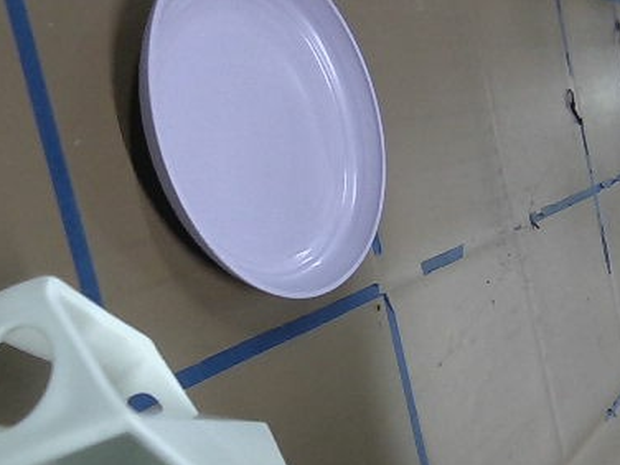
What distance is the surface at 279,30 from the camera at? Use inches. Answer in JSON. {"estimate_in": 18.3}
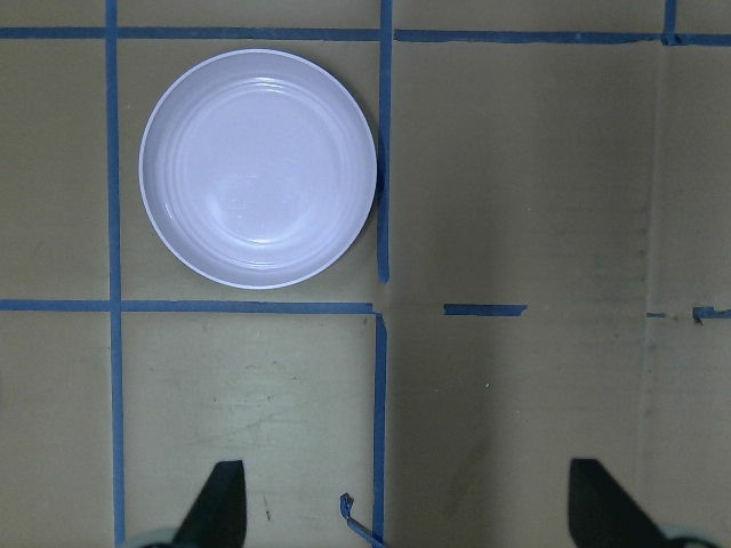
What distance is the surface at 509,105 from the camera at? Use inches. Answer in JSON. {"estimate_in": 18.2}
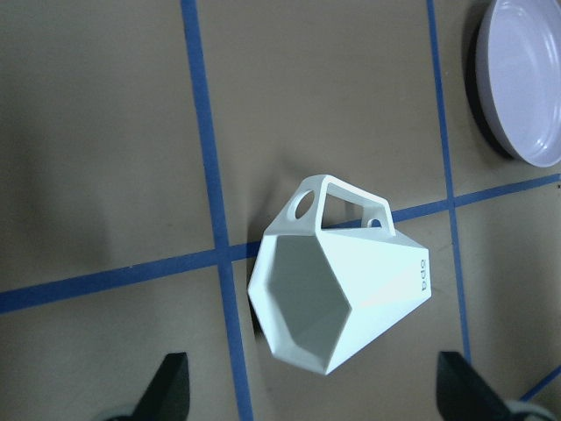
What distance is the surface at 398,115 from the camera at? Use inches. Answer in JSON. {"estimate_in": 13.6}
